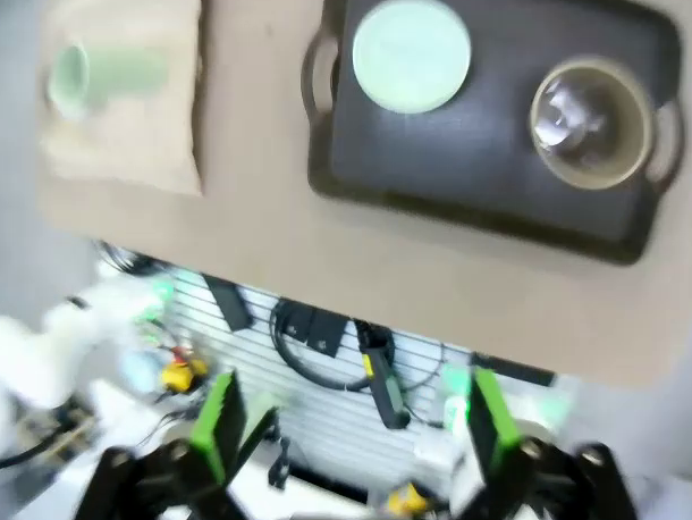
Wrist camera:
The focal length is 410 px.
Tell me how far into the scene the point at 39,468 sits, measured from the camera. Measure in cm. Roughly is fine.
Roughly 227 cm

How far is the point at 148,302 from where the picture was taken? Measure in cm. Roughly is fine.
Roughly 83 cm

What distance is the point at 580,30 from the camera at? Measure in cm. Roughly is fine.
Roughly 33 cm

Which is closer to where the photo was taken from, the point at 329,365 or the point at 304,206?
The point at 304,206

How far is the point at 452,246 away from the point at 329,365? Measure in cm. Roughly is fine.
Roughly 40 cm

